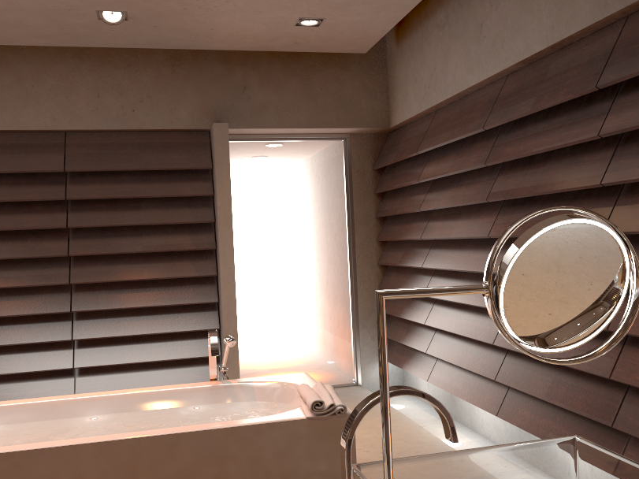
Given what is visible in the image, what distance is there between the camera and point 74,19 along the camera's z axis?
405cm

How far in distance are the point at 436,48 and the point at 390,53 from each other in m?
0.90

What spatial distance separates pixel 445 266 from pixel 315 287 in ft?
4.91

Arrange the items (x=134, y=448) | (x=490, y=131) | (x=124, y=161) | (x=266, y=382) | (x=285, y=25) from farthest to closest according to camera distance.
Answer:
(x=124, y=161), (x=285, y=25), (x=490, y=131), (x=266, y=382), (x=134, y=448)

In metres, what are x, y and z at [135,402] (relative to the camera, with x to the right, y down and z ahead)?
(-0.85, 0.76, 3.27)

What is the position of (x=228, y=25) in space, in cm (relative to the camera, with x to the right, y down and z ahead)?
(-55, -130, 428)

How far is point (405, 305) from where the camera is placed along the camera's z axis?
5.09 m

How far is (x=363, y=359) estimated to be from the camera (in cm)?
553

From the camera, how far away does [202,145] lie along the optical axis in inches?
198

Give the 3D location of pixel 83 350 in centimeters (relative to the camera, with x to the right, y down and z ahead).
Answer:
(-160, 76, 481)

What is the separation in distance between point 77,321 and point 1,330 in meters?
0.48

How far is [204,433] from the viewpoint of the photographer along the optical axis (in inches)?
101

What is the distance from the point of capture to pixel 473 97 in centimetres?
406

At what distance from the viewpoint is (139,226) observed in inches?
194

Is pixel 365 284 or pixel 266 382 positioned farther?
pixel 365 284

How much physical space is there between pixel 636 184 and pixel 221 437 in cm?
183

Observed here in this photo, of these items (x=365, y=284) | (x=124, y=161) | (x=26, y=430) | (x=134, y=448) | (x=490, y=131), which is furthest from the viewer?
(x=365, y=284)

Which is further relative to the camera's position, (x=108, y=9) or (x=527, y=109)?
(x=108, y=9)

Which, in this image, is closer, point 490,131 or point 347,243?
point 490,131

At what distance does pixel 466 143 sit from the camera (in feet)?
13.3

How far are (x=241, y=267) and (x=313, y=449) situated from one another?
2.84 meters

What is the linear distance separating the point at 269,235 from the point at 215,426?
2919 millimetres

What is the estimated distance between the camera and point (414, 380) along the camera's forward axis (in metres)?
5.37
